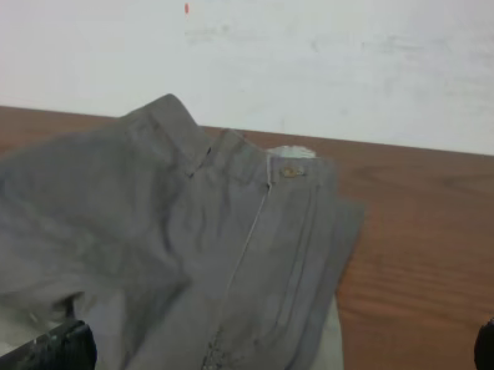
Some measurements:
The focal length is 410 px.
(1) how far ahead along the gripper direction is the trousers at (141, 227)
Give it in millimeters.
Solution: ~202mm
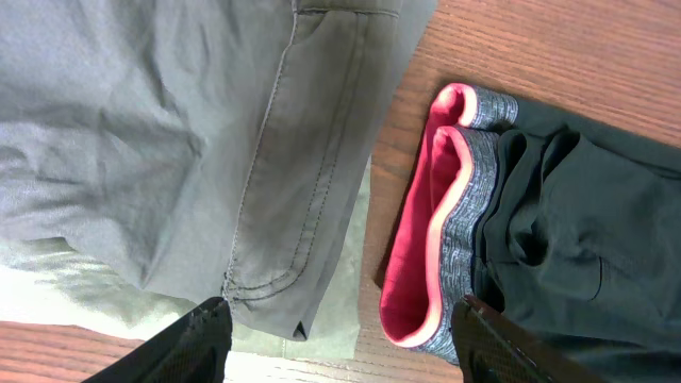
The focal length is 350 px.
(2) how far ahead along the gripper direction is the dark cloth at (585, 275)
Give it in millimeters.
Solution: ~120mm
